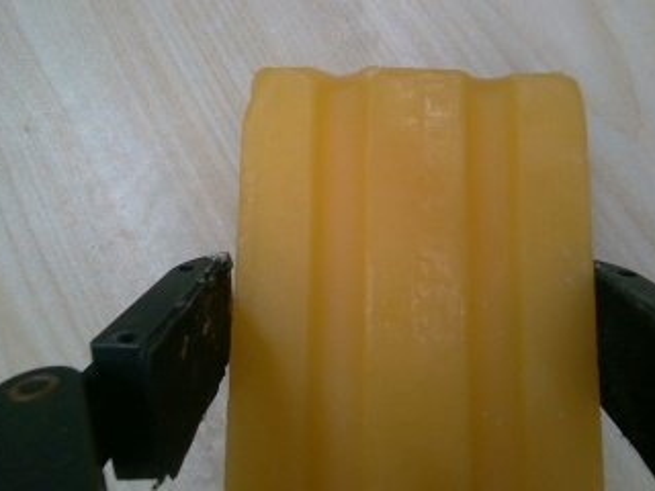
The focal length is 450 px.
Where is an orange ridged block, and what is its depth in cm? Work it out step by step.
Pixel: (416, 356)
Edges: (236, 280), (592, 280)
Size in pixels = 592 − 236 = 356 px
True size ≈ 6.6 cm
Depth = focal length × true size ÷ size in pixels = 450 × 6.6 ÷ 356 = 8.3 cm
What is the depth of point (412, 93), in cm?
8.4
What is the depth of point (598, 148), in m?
0.123
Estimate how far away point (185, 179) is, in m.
0.121
